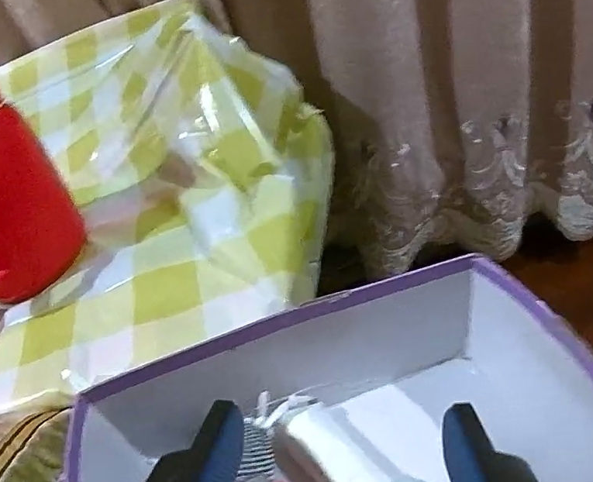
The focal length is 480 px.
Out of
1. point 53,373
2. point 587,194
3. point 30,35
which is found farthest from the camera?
point 587,194

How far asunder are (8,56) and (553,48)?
1.00 m

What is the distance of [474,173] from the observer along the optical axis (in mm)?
907

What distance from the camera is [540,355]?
10.79 inches

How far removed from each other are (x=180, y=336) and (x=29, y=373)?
134 millimetres

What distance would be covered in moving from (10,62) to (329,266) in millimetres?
780

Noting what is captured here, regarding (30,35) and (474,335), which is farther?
(30,35)

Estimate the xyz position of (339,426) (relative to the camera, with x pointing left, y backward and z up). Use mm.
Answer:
(-32, -344, -141)

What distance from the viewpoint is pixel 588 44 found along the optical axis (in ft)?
2.44

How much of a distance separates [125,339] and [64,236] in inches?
5.85

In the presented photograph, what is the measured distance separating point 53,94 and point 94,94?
9.5 cm

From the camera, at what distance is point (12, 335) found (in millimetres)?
362

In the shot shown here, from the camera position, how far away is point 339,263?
3.450ft

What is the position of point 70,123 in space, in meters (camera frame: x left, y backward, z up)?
(0.340, -0.646, 0.180)

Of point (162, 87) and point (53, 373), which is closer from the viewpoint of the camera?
point (53, 373)

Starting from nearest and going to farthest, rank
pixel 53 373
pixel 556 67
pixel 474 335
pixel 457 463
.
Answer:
pixel 457 463 → pixel 53 373 → pixel 474 335 → pixel 556 67

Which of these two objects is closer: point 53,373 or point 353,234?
point 53,373

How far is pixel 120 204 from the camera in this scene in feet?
1.63

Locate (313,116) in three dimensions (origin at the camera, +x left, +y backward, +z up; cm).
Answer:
(-2.0, -60.7, 16.2)

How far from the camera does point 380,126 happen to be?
31.86 inches

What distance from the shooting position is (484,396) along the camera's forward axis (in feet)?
1.12

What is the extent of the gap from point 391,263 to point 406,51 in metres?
0.45

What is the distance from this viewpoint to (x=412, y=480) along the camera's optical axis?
1.001 feet
